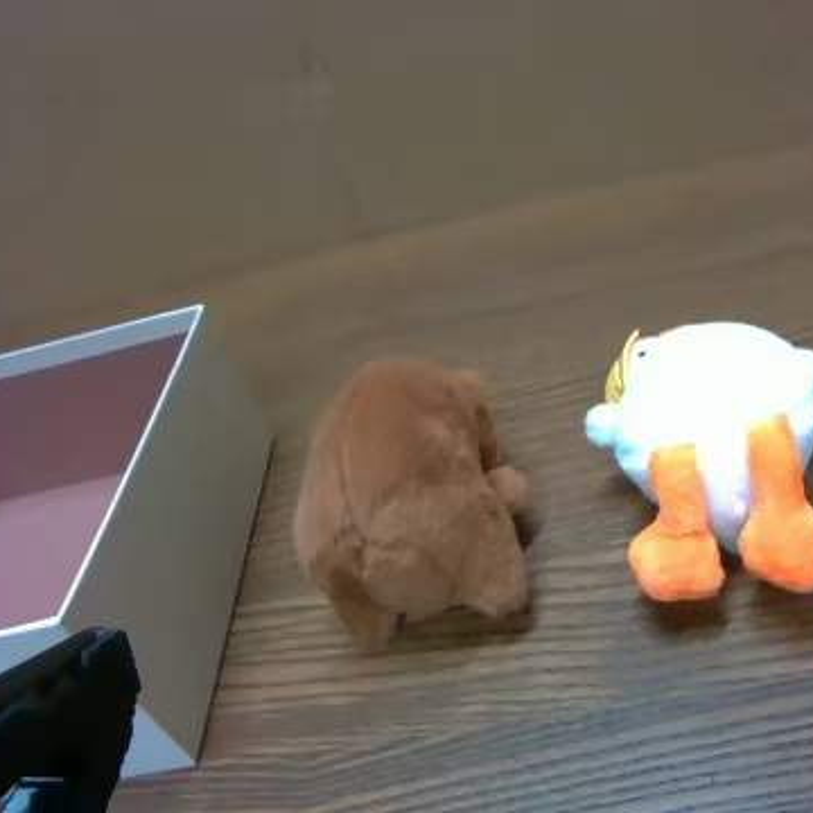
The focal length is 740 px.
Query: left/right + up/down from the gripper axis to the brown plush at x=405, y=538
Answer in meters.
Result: left 0.024 meters, down 0.077 meters
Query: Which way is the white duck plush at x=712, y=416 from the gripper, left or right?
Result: right
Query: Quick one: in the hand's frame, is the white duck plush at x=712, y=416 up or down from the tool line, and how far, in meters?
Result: down 0.042 meters
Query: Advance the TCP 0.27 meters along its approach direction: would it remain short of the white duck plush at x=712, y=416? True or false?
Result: false
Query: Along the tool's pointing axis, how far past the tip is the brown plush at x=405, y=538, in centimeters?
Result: 13.9 centimeters
